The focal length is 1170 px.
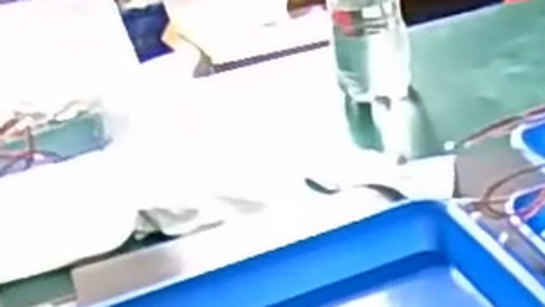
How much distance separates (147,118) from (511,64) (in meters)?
0.319

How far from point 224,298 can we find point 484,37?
45.3 cm

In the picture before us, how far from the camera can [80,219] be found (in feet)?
2.813

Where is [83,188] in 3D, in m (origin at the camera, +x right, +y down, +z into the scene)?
(-0.139, 0.026, 0.896)

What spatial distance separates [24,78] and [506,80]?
43.1 cm

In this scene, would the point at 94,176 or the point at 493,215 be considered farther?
the point at 94,176

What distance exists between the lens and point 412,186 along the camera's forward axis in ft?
2.645

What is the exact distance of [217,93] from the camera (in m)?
1.087

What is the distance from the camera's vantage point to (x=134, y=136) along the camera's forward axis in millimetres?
996

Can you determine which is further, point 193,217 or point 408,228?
point 193,217

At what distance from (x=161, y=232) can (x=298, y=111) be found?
25.5 centimetres

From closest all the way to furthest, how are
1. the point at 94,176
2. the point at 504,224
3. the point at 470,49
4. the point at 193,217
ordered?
the point at 504,224 → the point at 193,217 → the point at 94,176 → the point at 470,49

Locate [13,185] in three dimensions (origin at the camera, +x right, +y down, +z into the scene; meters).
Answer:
(-0.187, 0.022, 0.884)

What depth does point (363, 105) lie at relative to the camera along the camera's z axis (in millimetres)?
970

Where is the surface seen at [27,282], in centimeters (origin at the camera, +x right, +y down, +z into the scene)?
(-15.7, 8.3, 78.8)

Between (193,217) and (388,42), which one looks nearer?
(193,217)

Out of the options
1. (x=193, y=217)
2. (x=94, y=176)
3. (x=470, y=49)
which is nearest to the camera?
(x=193, y=217)

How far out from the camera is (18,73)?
1.088m

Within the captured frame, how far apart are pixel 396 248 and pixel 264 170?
230 mm

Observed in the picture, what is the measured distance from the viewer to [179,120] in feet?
3.360

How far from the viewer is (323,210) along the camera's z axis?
80.8 centimetres

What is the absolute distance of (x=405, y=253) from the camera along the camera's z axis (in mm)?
702

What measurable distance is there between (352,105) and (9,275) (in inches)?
12.82
